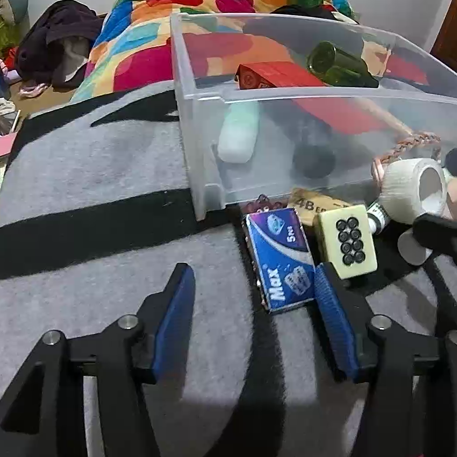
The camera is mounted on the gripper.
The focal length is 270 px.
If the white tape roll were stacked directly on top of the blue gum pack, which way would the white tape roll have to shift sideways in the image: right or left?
left
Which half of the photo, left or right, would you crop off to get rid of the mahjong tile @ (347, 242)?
right
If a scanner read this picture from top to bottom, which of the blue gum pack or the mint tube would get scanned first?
the mint tube
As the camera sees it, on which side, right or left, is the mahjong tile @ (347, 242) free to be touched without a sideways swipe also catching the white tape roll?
left
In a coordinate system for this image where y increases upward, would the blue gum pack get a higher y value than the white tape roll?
no
